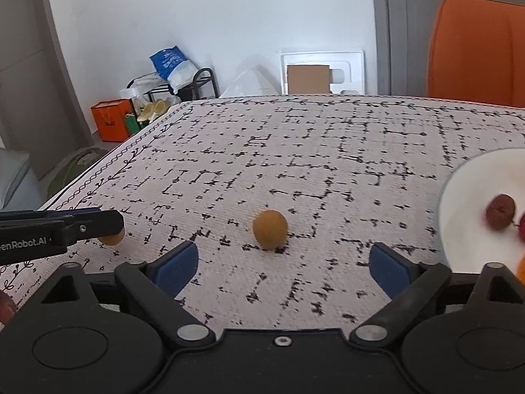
Which way, left or right in the camera's view, would the dark reddish-brown fruit at pixel (x=499, y=215) move if kicked on the side turned away from the brown fruit at pixel (x=268, y=226)?
left
Is a leftward sweep from the image centre the one that risks meeting the white plate at pixel (x=512, y=172)?
no
With x counting up from the image's left edge, would assigning the brown fruit at pixel (x=268, y=226)'s x to the dark reddish-brown fruit at pixel (x=499, y=215) by mistake give an x that is too large or too small?
too small
